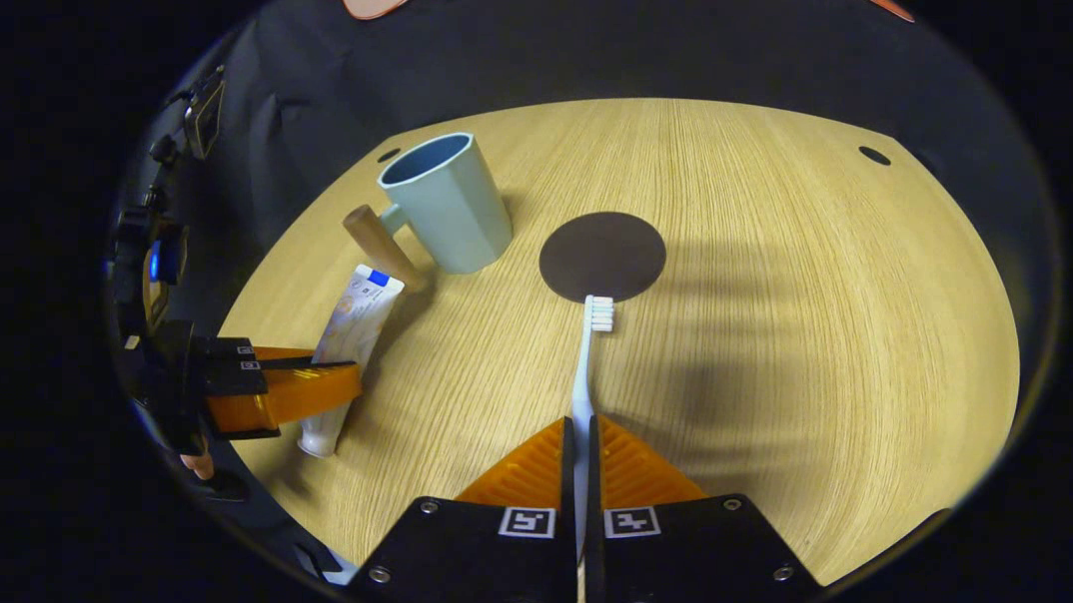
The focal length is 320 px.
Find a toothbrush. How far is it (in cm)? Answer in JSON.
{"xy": [597, 310], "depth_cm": 17.1}
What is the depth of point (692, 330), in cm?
16.3
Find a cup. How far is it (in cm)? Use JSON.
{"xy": [438, 186], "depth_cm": 15.5}
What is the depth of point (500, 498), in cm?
7.7
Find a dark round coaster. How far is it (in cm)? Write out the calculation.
Pixel: (601, 258)
Opposite edges: (538, 259), (664, 253)
Span in the image = √((664 − 538)² + (259 − 253)²) = 126 px
True span ≈ 8.2 cm
Depth = focal length × true span / span in the image = 320 × 8.2 / 126 = 20.8 cm
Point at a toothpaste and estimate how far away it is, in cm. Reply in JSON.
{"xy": [367, 301], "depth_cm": 15.9}
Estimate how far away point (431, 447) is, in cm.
14.0
